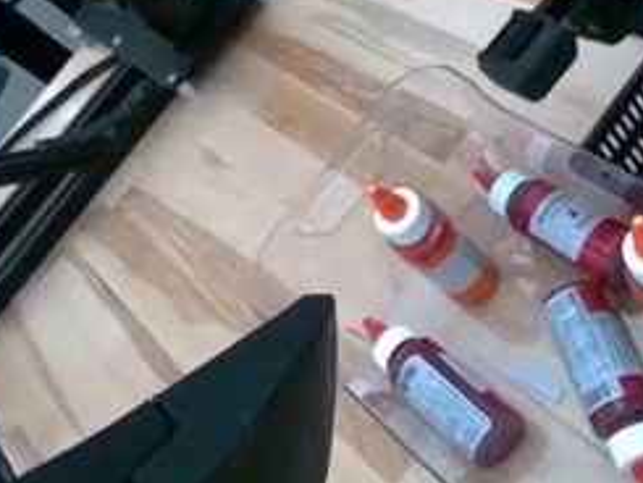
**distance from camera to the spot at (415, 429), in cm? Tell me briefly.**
The depth of the spot at (415, 429) is 49.4 cm.

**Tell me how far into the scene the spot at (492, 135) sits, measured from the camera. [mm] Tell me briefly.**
From where the picture was taken, the spot at (492, 135) is about 554 mm away.

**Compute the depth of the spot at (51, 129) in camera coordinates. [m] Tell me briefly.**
The spot at (51, 129) appears at a camera distance of 0.820 m.

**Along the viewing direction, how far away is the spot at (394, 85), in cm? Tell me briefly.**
The estimated depth of the spot at (394, 85) from the camera is 62.3 cm.

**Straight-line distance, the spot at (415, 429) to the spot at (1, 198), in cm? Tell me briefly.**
The 3D distance between the spot at (415, 429) and the spot at (1, 198) comes to 49.4 cm.

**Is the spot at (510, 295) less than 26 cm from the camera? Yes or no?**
no

